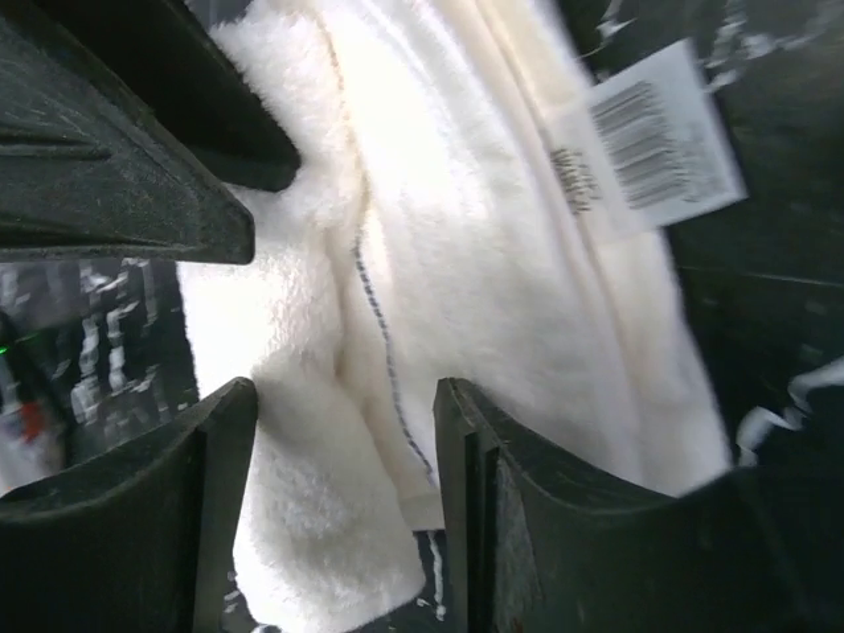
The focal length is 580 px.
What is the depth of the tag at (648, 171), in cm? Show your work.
Physical size ≈ 3.0 cm
Edges: (612, 77), (668, 224)
Size in pixels = √((668 − 612)² + (224 − 77)²) = 157 px
Distance = focal length × physical size / size in pixels = 580 × 3.0 / 157 = 11.1 cm
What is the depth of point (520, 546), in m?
0.068
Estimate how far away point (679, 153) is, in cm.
10.6
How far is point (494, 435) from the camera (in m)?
0.099
